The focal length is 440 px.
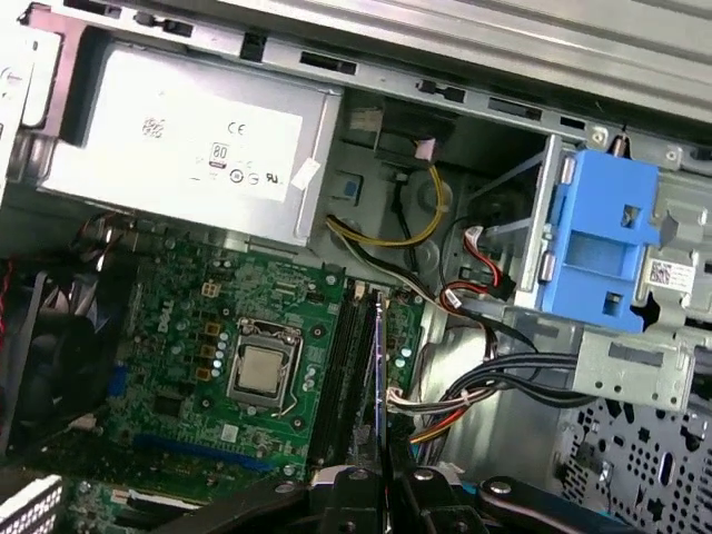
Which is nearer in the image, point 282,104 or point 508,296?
point 282,104

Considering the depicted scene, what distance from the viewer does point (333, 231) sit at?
365mm

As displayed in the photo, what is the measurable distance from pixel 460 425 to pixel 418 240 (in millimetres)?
170

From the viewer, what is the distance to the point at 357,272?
365 mm

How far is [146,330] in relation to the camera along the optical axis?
351mm

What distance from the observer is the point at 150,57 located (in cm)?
21.2

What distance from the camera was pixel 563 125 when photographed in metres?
0.213

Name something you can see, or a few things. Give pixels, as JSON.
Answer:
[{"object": "ram", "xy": [379, 368]}]

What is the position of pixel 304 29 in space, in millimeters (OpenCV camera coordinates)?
(-23, -110, 198)

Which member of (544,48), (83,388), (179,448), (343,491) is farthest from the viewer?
(179,448)

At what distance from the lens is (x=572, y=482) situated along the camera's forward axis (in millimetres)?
361

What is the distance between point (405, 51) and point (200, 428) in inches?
12.15

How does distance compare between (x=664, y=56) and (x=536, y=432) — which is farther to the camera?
(x=536, y=432)

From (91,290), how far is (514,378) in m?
0.270

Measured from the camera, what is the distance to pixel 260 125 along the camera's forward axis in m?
0.214

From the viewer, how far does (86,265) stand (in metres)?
0.266

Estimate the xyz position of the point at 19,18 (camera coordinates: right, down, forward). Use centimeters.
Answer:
(-15.2, -11.6, 19.9)

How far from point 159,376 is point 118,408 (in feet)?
0.136
